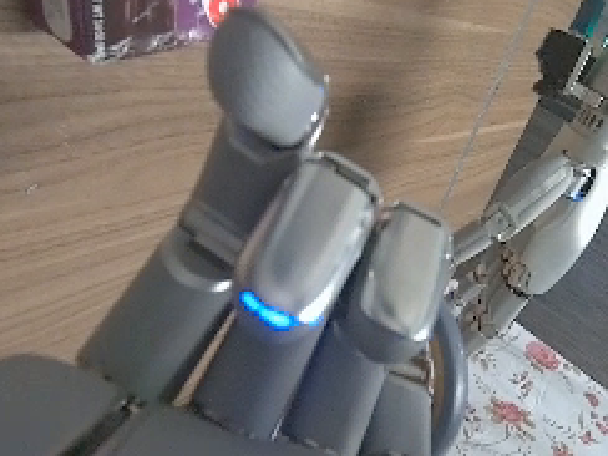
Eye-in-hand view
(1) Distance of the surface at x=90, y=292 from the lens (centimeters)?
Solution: 32.1 centimeters
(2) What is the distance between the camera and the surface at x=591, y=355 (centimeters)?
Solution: 184.6 centimeters
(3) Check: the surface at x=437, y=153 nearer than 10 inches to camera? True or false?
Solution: false
